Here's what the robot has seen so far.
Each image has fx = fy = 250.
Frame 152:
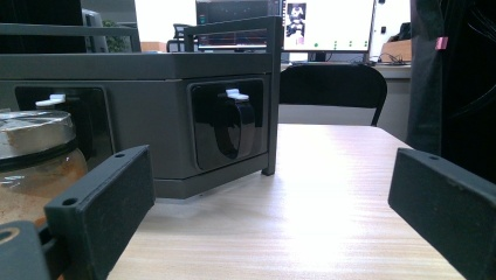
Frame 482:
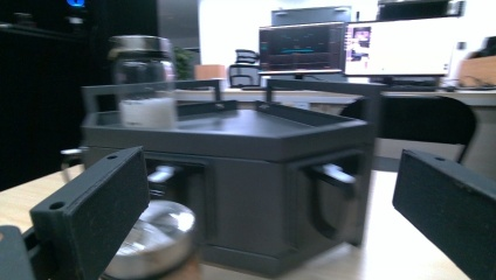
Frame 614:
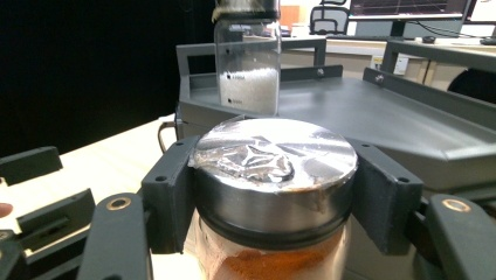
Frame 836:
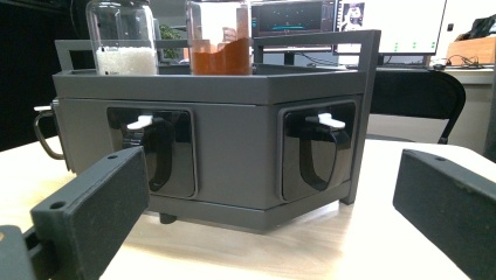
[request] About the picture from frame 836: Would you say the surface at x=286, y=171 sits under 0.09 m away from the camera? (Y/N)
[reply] N
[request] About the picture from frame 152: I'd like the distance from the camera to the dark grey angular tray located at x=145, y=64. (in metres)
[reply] 0.180
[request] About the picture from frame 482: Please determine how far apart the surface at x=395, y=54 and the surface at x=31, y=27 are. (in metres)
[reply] 2.041
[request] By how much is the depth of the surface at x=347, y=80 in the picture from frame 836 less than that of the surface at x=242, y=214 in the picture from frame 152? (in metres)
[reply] 0.028
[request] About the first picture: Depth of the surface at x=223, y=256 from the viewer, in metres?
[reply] 0.167
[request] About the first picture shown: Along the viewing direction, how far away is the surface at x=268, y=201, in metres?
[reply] 0.235
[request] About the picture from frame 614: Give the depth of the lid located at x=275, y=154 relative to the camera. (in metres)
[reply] 0.087
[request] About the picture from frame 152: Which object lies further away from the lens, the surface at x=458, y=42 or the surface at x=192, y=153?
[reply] surface at x=458, y=42
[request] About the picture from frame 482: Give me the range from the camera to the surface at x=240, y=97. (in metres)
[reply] 1.698
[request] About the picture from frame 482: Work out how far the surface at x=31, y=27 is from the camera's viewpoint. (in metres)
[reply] 1.243
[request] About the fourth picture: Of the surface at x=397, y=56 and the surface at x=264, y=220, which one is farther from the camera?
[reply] surface at x=397, y=56
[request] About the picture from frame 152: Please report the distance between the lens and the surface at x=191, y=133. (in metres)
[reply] 0.192
